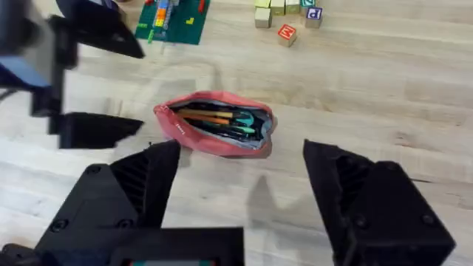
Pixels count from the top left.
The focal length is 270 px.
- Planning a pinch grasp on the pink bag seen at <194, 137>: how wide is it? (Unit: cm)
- 11.3 cm
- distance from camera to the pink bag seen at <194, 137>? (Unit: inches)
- 18.5 in
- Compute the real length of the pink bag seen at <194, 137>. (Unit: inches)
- 8.6 in
